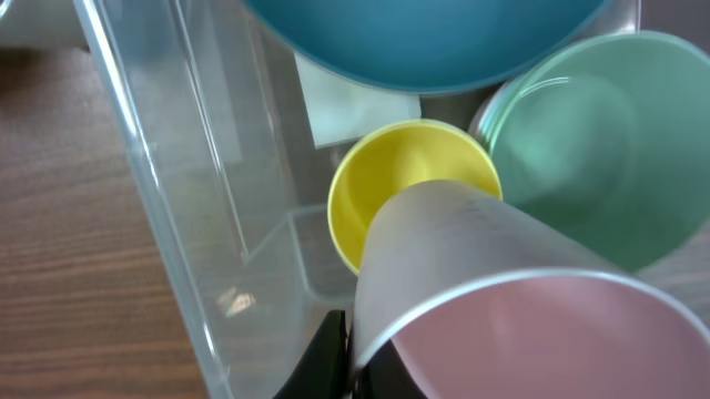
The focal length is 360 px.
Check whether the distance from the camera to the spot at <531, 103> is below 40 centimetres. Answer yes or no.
Yes
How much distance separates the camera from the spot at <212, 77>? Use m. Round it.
Its depth is about 0.23 metres.
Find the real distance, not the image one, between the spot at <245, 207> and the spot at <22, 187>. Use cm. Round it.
It comes to 15 centimetres.
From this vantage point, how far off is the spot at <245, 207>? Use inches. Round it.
Depth: 10 inches.
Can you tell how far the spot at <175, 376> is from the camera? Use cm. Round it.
Its depth is about 28 centimetres.
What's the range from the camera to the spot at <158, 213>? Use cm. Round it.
Roughly 24 centimetres.
